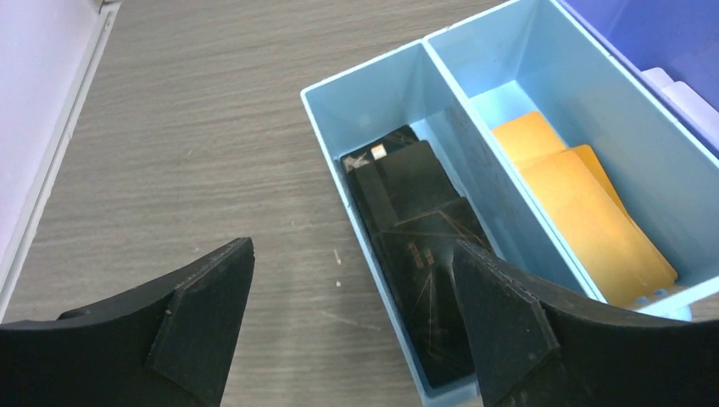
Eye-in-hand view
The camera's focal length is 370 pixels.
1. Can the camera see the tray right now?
Yes.
